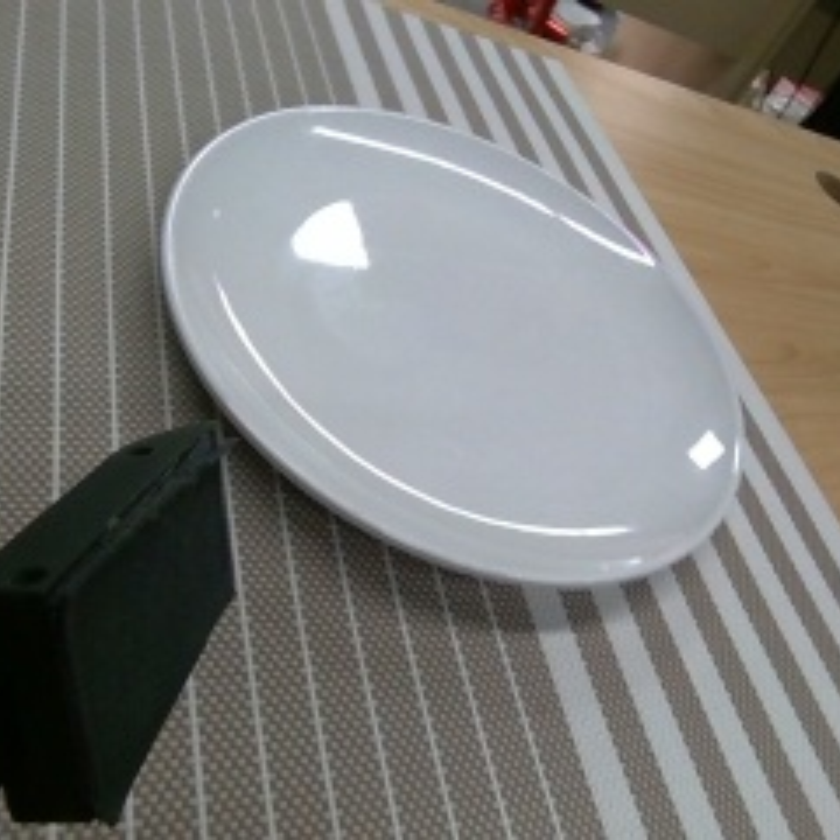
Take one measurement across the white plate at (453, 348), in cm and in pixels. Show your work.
Physical span ≈ 19.2 cm
Edges: (177, 191), (727, 506)
Span in pixels = √((727 − 177)² + (506 − 191)²) = 634 px
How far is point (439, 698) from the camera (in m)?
0.18
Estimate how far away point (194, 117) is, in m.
0.27
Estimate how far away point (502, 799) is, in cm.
17.2
